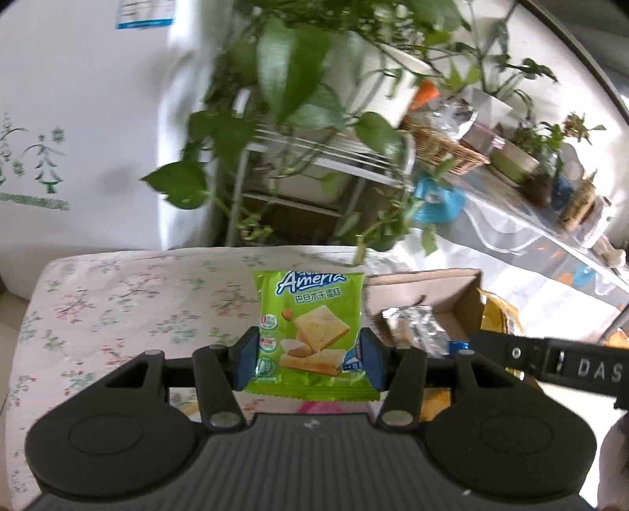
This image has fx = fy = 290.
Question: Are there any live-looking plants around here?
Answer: Yes, several leafy ones.

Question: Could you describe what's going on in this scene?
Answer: A black gripper is reaching over a table covered with a flower-patterned cloth, with a green snack packet between its jaws. An open cardboard box with shiny packets sits beside it. Behind the table are leafy houseplants, a wire rack and a white surface with a green plant design.

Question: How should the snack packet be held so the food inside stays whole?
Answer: Grip it gently, without squeezing hard, so the contents don't get crushed.

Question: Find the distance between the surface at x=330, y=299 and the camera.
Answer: 15.4 centimetres

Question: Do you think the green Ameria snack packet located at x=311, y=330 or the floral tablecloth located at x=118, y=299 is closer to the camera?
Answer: the green Ameria snack packet

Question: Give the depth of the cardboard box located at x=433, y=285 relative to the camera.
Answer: 32.4 centimetres

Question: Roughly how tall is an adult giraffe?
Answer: An adult giraffe is usually about 4 to 6 metres tall.

